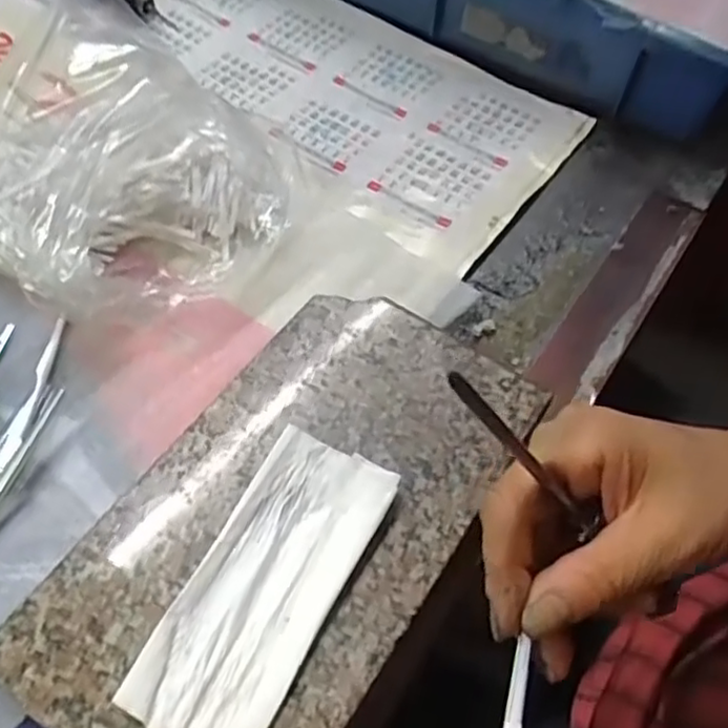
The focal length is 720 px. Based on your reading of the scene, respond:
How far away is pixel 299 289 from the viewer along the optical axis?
1.365 feet

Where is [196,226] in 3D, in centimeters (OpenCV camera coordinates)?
(-10.0, -8.2, 43.1)

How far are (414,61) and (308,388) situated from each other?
314 millimetres

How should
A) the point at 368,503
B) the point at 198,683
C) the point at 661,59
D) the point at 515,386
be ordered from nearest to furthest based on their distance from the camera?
1. the point at 198,683
2. the point at 368,503
3. the point at 515,386
4. the point at 661,59

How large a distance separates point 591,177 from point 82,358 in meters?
0.34

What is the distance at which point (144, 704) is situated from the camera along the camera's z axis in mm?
260

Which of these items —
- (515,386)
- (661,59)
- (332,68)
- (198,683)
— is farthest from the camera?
(332,68)

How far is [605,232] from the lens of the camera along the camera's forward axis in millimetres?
460

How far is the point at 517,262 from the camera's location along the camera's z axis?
0.44 metres

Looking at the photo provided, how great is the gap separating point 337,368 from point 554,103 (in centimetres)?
28.8

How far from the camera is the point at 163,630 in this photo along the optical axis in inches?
10.78

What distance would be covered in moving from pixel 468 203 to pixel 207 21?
0.27m

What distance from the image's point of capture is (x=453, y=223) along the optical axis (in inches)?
17.71

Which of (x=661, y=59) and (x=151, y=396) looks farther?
(x=661, y=59)

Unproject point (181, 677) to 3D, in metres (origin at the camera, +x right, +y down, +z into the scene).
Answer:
(-0.069, 0.119, 0.268)

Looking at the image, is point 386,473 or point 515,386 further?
point 515,386

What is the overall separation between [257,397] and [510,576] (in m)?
0.16

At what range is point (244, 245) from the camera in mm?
416

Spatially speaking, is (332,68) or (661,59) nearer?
(661,59)

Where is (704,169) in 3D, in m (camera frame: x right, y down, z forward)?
(0.230, -0.131, 0.493)

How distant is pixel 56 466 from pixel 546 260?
299mm

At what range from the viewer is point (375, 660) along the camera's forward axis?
27.9cm

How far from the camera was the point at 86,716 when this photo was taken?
26.3cm
